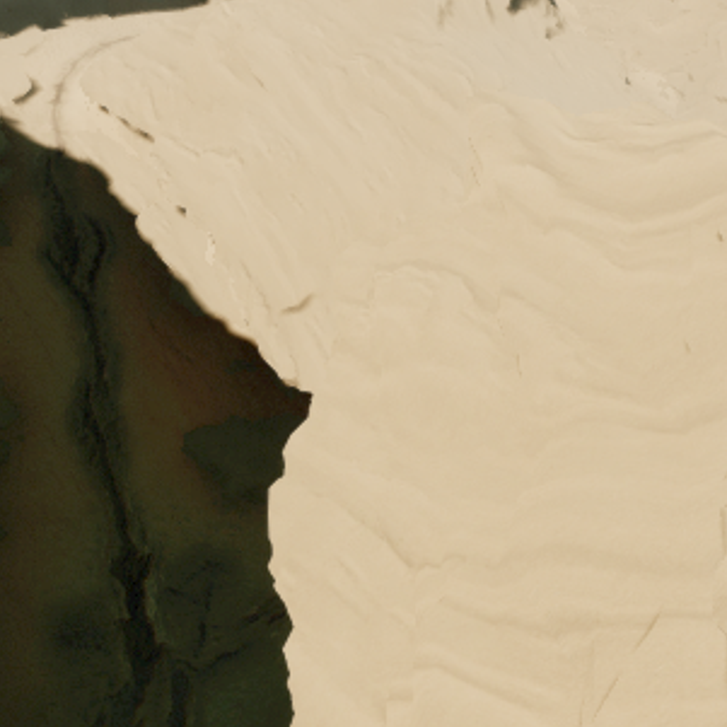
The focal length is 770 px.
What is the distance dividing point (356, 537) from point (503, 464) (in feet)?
8.90

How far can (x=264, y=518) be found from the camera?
35.4 meters

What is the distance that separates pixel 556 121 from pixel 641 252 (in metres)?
4.20

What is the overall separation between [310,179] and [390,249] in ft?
63.9

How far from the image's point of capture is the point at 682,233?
12.1 m

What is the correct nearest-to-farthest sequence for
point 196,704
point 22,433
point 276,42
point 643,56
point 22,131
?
1. point 196,704
2. point 22,433
3. point 276,42
4. point 22,131
5. point 643,56

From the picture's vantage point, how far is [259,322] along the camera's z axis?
34.6 metres

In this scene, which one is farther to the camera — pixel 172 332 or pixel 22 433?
pixel 172 332

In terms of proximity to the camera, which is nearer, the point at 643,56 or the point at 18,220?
the point at 18,220

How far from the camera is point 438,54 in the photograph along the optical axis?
120 feet

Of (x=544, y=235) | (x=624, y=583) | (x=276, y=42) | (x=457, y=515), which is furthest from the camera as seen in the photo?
(x=276, y=42)

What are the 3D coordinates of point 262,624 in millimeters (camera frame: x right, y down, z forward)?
(-3669, 9971, 32359)

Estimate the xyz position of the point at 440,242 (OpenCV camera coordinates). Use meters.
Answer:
(1.64, -2.52, 15.60)

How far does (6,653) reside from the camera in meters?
30.2

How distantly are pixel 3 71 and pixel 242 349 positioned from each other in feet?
77.1

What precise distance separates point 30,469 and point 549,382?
27.2 meters

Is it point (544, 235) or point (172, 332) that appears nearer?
point (544, 235)

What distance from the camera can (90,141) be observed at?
4364 cm

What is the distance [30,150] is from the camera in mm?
42504

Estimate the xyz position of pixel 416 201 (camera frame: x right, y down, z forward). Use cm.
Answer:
(252, -741, 3434)

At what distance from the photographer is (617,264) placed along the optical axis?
12.9m

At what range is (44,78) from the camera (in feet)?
155

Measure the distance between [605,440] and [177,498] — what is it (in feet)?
89.6
